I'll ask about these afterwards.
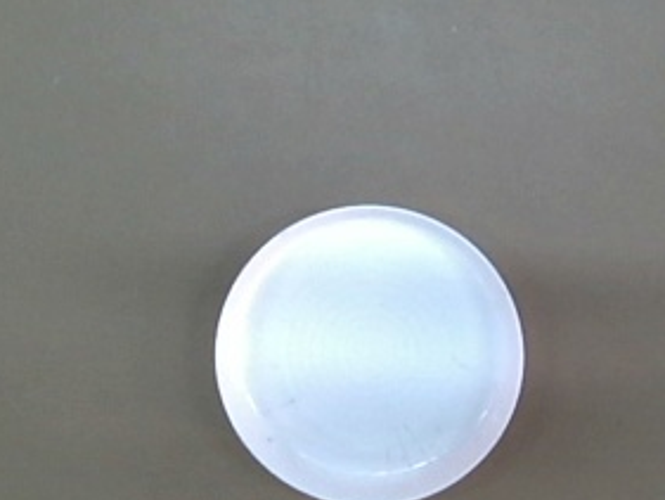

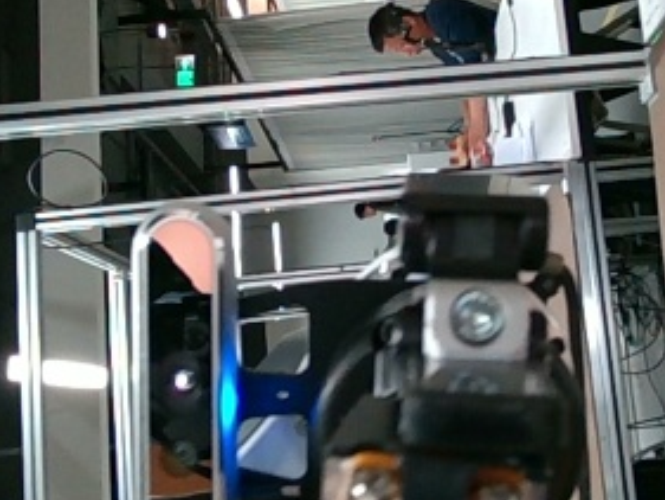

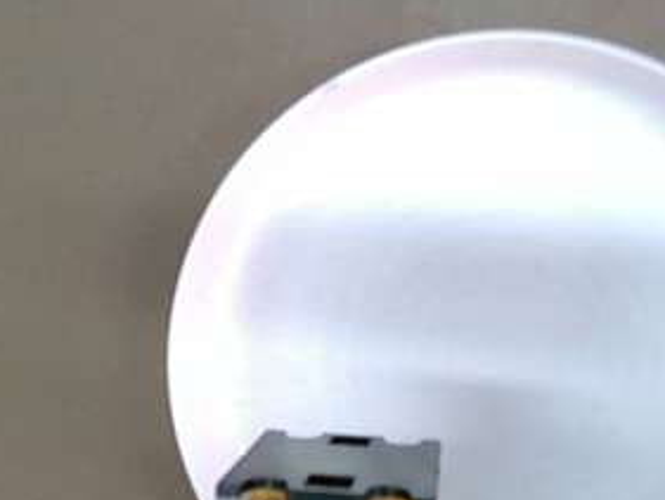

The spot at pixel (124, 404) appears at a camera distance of 28.4 cm.
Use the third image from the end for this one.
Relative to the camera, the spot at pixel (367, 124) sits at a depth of 55.5 cm.
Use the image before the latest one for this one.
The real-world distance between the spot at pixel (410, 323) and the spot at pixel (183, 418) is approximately 10.5 cm.
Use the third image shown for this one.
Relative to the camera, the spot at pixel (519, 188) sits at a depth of 24.9 cm.
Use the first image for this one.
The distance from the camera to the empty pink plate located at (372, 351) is 56.3 cm.
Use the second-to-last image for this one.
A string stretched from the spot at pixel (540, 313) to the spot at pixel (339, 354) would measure 11.4 cm.
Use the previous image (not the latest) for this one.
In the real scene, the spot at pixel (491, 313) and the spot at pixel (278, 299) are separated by 13.8 cm, point to point.
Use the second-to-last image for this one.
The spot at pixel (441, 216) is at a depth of 20.4 cm.
